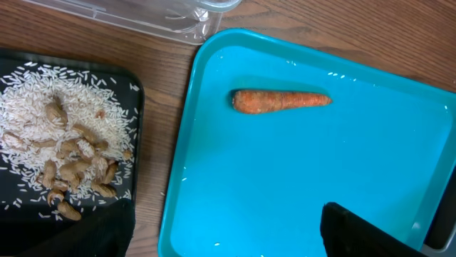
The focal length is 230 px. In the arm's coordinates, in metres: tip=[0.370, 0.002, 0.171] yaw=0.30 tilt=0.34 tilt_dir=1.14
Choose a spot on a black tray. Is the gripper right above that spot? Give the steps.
Black tray: at (27, 229)
Going straight down, the gripper lands at: (193, 127)
Offset right in the picture: about -0.182 m
Offset up in the picture: about -0.107 m
Picture right, in the arm's axes = (cos(yaw), sin(yaw)) = (cos(0.30), sin(0.30)) = (0.955, 0.296)
Picture up, in the arm's axes = (-sin(yaw), cos(yaw)) = (-0.296, 0.955)
Move = offset right * picture right + offset up * picture up = -0.182 * (0.955, 0.296) + (-0.107) * (-0.296, 0.955) = (-0.142, -0.156) m
Goal = tip + move = (0.370, 0.002) + (-0.142, -0.156) = (0.228, -0.154) m
Length of the move = sqrt((-0.142)^2 + (-0.156)^2) = 0.211 m
Lined up (within 0.02 m)? 0.211 >= 0.02, so no
